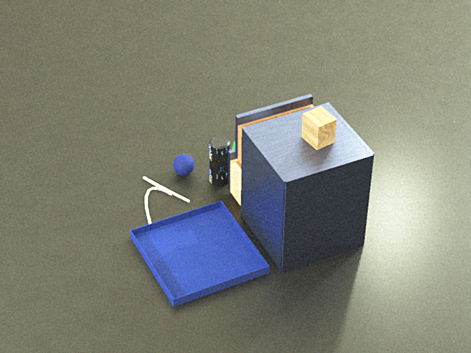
Question: 7.2 m: is the ball at (183, 164) farther than that from the camera? (Y/N)
Answer: N

Question: Check whether the distance from the camera to the tray at (199, 252) is below 6.3 m. (Y/N)
Answer: Y

Question: Tell me how far into the scene the block at (319, 128) sits, measured from the camera. Give it in metres. Round it.
Answer: 2.6 m or so.

Question: The spot at (271, 245) is how far from the camera in metres? Round it.
Answer: 2.8 m from the camera.

Question: Work out how far the spot at (431, 153) is from the camera's viewpoint. Give it in metres. Round it.
Answer: Somewhere near 3.1 m.

Question: depth from camera for the spot at (213, 156)
Give it in metres. Round it.
Answer: Depth: 2.9 m.

Question: From the camera's point of view, how much farther is the spot at (157, 92) than the spot at (250, 262) in metres? Round it.
Answer: Around 0.5 m deeper.

Question: Checking: how far is the spot at (166, 244) from my camera right now in metres? Round it.
Answer: It's roughly 2.8 m from the lens.

